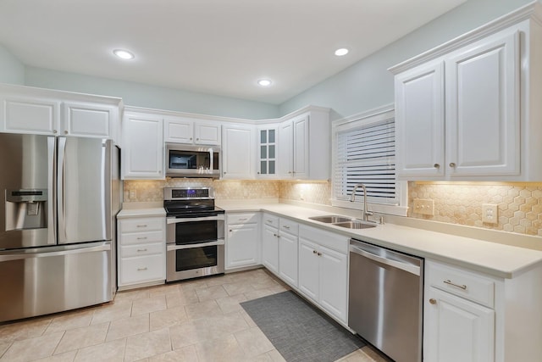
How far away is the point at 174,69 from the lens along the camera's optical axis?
10.3ft

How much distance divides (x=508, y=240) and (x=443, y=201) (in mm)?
482

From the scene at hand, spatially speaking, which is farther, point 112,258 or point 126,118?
point 126,118

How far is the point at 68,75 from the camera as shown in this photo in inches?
126

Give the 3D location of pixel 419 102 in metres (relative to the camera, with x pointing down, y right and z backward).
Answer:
(-0.60, 1.12, -1.93)

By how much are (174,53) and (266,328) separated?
291 centimetres

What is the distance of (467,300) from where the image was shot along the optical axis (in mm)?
1386

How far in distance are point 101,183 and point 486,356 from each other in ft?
10.7

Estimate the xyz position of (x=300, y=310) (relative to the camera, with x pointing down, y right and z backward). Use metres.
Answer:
(1.32, 0.30, -2.60)

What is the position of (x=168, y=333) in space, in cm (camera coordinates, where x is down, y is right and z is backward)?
(133, -90, -222)

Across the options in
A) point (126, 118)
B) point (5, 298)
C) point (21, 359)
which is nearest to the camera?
point (21, 359)

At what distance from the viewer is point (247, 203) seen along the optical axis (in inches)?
169

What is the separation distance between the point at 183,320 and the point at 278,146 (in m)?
2.55

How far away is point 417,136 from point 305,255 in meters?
1.55

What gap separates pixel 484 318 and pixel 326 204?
2.12 meters

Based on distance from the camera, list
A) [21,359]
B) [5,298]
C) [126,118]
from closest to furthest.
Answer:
[21,359] < [5,298] < [126,118]

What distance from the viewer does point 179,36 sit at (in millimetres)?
2412

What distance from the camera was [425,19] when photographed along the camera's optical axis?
2.15m

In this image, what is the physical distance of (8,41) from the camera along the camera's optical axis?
2.51 metres

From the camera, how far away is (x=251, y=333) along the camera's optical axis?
222 cm

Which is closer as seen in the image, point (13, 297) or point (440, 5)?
point (440, 5)

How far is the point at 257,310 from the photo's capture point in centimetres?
260

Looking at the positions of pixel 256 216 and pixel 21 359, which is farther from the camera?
pixel 256 216
